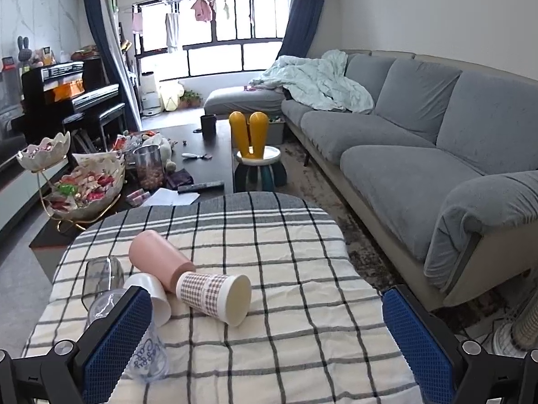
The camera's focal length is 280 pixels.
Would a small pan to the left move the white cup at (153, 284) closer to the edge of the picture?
no
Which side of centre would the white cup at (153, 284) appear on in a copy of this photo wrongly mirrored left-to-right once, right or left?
right
